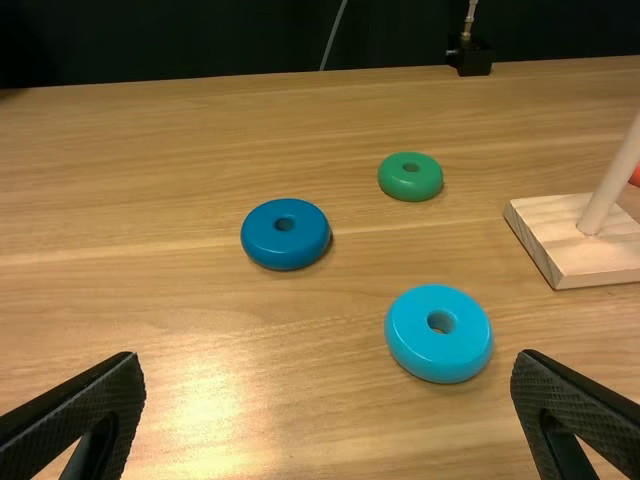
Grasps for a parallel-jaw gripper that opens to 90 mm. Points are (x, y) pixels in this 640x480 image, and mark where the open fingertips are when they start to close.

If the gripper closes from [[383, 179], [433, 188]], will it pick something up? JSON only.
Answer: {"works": false, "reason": "too_narrow"}

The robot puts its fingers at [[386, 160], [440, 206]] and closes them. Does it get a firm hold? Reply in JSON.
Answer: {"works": true}

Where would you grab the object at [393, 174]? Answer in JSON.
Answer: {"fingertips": [[365, 176], [453, 187]]}

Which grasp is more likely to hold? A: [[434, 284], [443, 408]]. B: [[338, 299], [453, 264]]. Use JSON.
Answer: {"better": "A", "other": "misses"}

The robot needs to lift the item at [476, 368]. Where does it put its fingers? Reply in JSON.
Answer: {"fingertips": [[370, 315], [507, 366]]}

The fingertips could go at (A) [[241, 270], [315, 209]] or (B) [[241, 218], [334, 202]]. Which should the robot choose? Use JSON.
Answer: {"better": "A", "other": "slips"}

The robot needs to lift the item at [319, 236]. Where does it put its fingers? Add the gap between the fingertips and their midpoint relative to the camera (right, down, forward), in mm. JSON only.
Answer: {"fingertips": [[228, 246], [342, 233]], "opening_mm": 88, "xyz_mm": [-29, 1, 302]}

